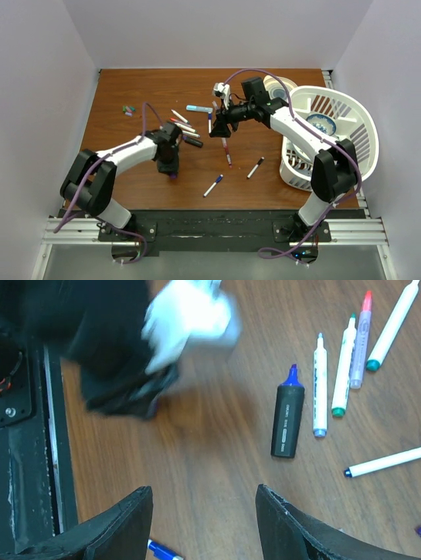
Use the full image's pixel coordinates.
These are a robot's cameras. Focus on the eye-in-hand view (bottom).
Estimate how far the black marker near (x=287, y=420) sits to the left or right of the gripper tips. Estimate: 0.083 m to the right.
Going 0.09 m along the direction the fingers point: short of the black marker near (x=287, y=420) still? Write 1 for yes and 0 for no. 1
